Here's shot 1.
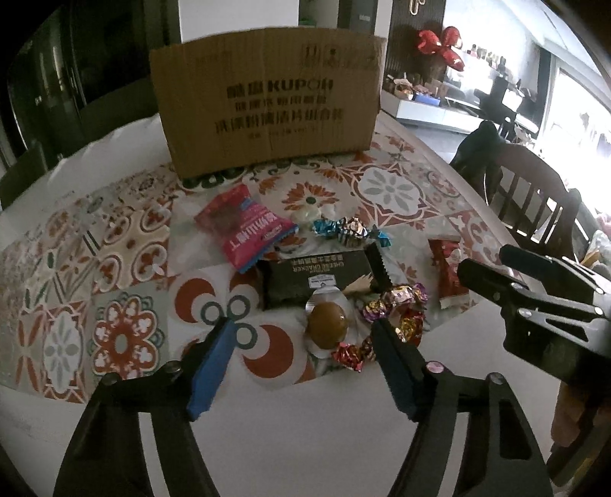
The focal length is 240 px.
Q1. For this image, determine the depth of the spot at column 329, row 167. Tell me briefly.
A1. Estimated at 251 mm.

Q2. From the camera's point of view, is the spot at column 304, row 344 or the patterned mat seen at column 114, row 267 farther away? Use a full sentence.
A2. The patterned mat seen at column 114, row 267 is the more distant one.

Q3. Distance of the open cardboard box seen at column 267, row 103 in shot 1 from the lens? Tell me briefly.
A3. It's roughly 184 mm from the lens.

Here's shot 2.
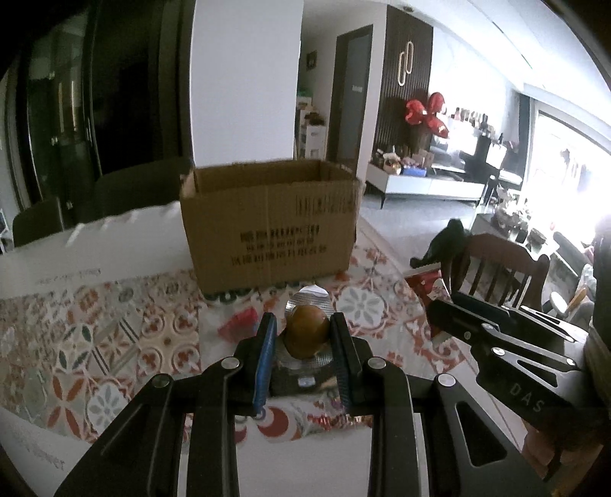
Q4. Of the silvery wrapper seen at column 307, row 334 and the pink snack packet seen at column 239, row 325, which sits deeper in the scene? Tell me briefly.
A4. The pink snack packet, I'd say.

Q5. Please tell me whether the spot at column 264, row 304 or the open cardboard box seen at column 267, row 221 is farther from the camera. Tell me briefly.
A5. That would be the spot at column 264, row 304.

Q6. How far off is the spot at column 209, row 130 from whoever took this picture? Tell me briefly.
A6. About 1071 mm from the camera.

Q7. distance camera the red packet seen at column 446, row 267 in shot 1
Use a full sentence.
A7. The red packet seen at column 446, row 267 in shot 1 sits about 157 mm away.

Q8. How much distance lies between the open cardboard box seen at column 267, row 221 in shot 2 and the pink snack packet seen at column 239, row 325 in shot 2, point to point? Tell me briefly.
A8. I'd say 131 mm.

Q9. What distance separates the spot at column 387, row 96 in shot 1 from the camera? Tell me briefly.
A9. Its depth is about 1714 mm.

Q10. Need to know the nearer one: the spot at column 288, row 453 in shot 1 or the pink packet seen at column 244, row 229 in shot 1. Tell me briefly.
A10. Going with the spot at column 288, row 453 in shot 1.

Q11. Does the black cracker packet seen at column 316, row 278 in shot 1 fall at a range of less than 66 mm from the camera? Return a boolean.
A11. False

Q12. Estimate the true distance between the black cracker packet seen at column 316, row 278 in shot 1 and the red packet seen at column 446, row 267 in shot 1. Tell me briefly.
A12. The distance is about 102 mm.

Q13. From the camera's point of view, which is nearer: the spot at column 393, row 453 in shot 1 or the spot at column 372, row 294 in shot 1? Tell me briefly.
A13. The spot at column 393, row 453 in shot 1, it seems.

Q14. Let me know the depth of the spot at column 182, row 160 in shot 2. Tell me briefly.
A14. I'd say 573 mm.

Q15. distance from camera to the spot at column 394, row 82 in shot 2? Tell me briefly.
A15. Roughly 1762 mm from the viewpoint.

